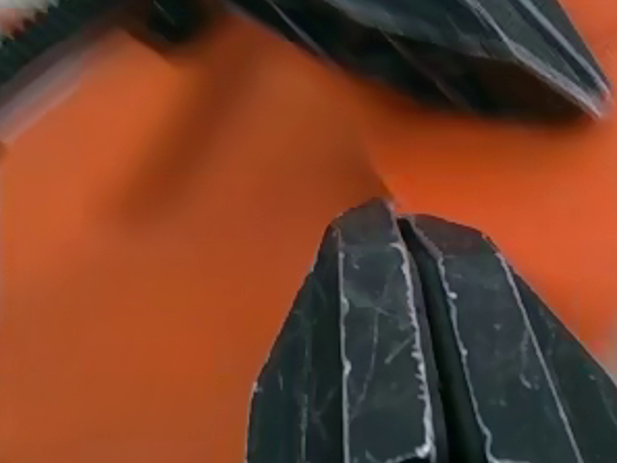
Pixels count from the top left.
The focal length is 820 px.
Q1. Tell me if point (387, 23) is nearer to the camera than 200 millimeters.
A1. Yes.

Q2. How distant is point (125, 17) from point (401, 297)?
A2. 83 millimeters.

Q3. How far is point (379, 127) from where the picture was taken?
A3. 142 millimeters.

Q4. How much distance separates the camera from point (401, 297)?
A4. 72 millimeters.

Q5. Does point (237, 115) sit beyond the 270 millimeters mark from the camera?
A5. No.

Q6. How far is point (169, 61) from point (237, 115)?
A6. 21 millimeters.

